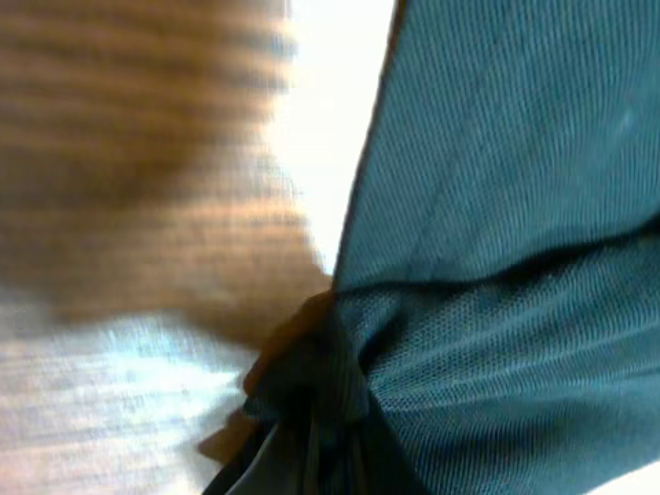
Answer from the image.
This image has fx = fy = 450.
Measured from the camera, the point at <334, 377> is 8.6 centimetres away.
Measured from the camera, the closer of the point at <552, 69> and the point at <601, 396> is the point at <552, 69>.
The camera is separated from the point at <469, 281> by 9.6 centimetres.
The photo places the point at <179, 173> at a depth of 7.1 centimetres.
A string stretched from the point at <121, 79> to the point at <469, 281> would measure 7.5 centimetres.
The point at <121, 79> appears at a camera distance of 6.2 centimetres.
